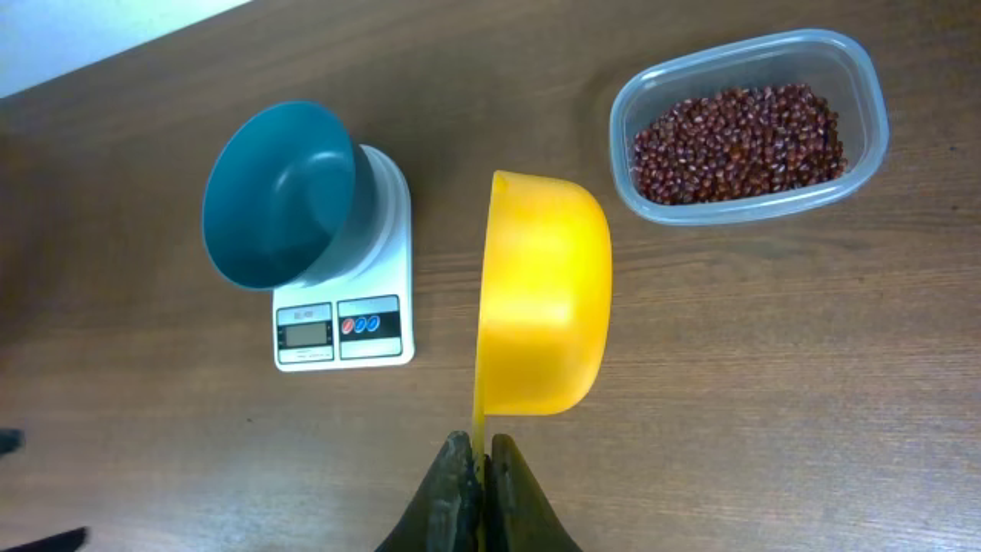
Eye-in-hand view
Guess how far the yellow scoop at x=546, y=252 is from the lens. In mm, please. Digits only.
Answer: 101
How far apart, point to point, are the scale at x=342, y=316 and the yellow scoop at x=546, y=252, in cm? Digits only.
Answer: 40.0
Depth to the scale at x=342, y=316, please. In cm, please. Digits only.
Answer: 47.0
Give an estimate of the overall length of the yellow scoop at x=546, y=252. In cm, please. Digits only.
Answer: 5.2
